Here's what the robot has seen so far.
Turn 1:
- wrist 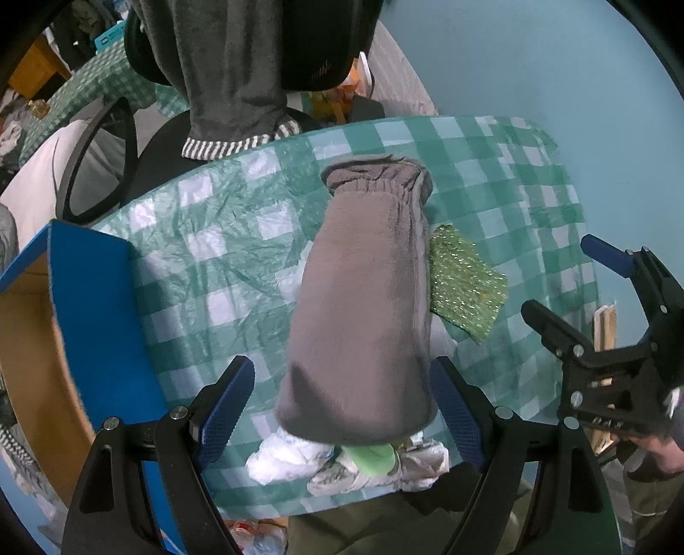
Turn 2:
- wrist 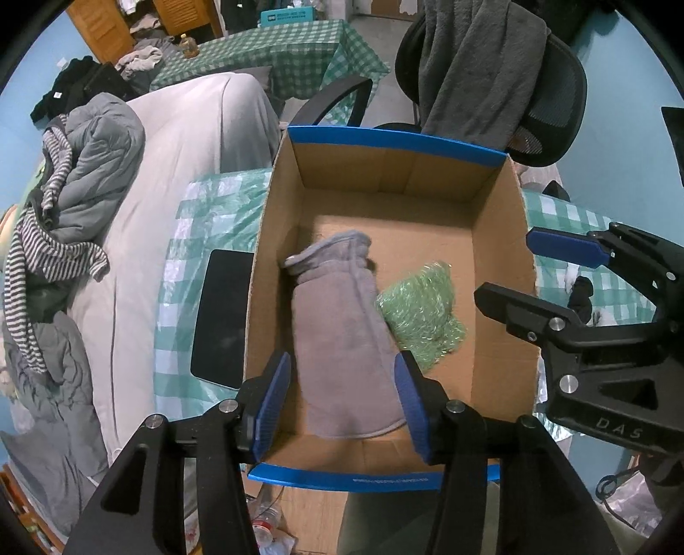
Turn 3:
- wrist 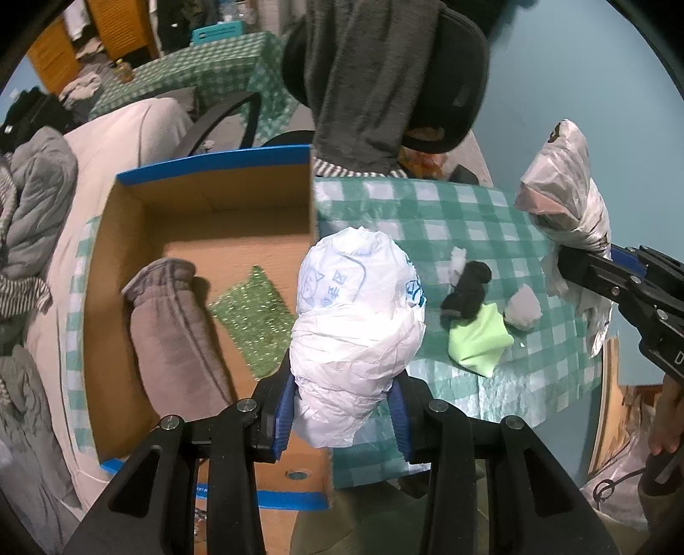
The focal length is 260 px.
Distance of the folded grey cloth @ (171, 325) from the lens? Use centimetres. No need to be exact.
The folded grey cloth @ (171, 325) is at a depth of 22 cm.
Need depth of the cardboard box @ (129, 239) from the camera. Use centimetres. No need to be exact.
The depth of the cardboard box @ (129, 239) is 23 cm.
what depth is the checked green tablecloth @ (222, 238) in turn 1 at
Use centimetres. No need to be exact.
Seen from the camera, the checked green tablecloth @ (222, 238) in turn 1 lies at a depth of 22 cm.
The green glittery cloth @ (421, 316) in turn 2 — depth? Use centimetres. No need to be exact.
The distance between the lens and the green glittery cloth @ (421, 316) in turn 2 is 27 cm.
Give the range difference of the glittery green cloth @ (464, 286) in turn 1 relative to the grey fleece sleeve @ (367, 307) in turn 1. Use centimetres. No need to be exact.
Measured from the camera, the glittery green cloth @ (464, 286) in turn 1 sits behind the grey fleece sleeve @ (367, 307) in turn 1 by 7 cm.
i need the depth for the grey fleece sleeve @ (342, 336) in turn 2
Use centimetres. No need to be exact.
From the lens, the grey fleece sleeve @ (342, 336) in turn 2 is about 23 cm away.
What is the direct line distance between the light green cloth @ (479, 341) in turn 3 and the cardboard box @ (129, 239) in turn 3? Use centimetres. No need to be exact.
The vector from the light green cloth @ (479, 341) in turn 3 to the cardboard box @ (129, 239) in turn 3 has a length of 44 cm.
